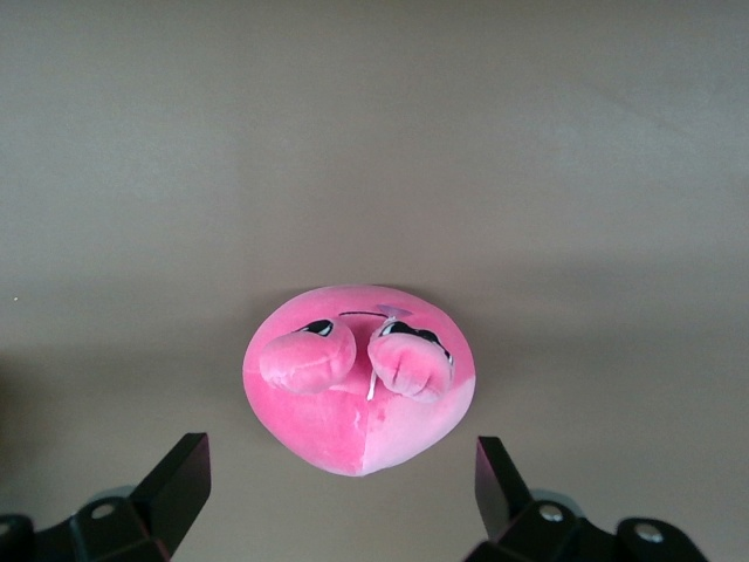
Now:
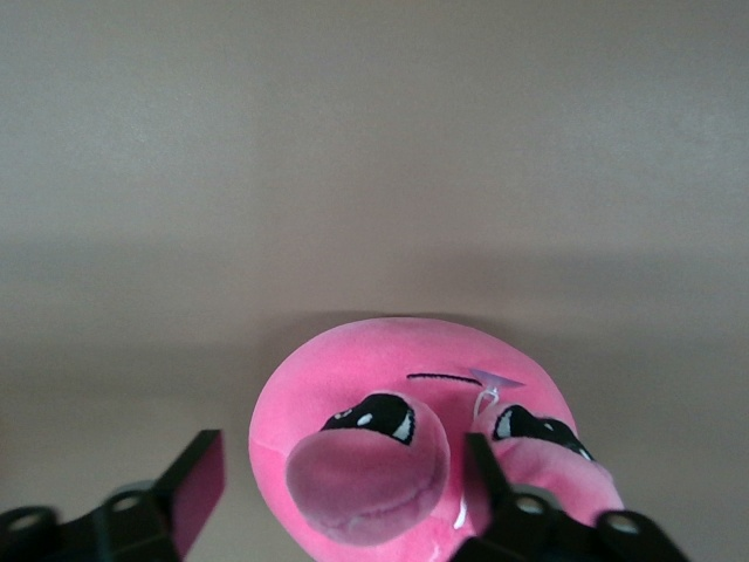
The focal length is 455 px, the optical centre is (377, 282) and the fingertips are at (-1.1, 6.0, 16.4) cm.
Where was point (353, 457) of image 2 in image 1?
[292, 341]
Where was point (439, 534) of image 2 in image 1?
[359, 405]
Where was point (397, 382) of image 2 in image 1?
[334, 319]
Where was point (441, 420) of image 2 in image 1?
[354, 334]
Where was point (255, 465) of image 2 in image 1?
[250, 390]
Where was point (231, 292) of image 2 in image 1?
[225, 278]
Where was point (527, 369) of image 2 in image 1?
[424, 312]
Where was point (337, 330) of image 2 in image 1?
[300, 295]
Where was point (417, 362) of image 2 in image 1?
[346, 306]
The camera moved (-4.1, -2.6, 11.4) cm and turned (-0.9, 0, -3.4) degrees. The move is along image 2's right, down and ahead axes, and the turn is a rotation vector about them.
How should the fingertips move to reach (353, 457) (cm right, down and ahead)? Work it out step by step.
Same point in image 1: (292, 341)
Lens distortion: small
With the camera's turn undone = (292, 341) rotated by (0.9, 0, 3.4) degrees = (289, 329)
Parallax in y = 329 - 457 = -128 px
Pixels from centre = 329 - 282 = 47 px
Depth = (focal length × move down - pixels from centre × move ahead) / parallax = (455 × (-2.6) - 47 × 11.4) / (-128) = (-1183 - 535.8) / (-128) = -1718.8 / (-128) = 13.4 cm
Right of the camera = (x - centre x) × depth / focal length = (353 - 377) × 13.4 / 455 = -0.7 cm
Down from the camera = (y - centre y) × depth / focal length = (457 - 282) × 13.4 / 455 = 5.2 cm
Offset = (right, down, depth) - fingertips = (-0.7, 5.2, 13.4) - (-1.1, 6.0, 16.4) = (0.4, -0.8, -3.0) cm
If I closed now, would that point be between the fingertips? maybe
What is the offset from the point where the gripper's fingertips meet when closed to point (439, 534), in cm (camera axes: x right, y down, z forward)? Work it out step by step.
Same point in image 1: (359, 405)
Lens distortion: small
With the camera's turn undone = (359, 405) rotated by (0.9, 0, 3.4) degrees = (352, 396)
Parallax in y = 396 - 534 = -138 px
Pixels from centre = 396 - 282 = 114 px
Depth = (focal length × move down - pixels from centre × move ahead) / parallax = (455 × (-2.6) - 114 × 11.4) / (-138) = (-1183 - 1299.6) / (-138) = -2482.6 / (-138) = 18.0 cm
Right of the camera = (x - centre x) × depth / focal length = (439 - 377) × 18.0 / 455 = 2.5 cm
Down from the camera = (y - centre y) × depth / focal length = (534 - 282) × 18.0 / 455 = 10.0 cm
Offset = (right, down, depth) - fingertips = (2.5, 10.0, 18.0) - (-1.1, 6.0, 16.4) = (3.6, 4.0, 1.6) cm
If I closed now, would that point be between the fingertips? no
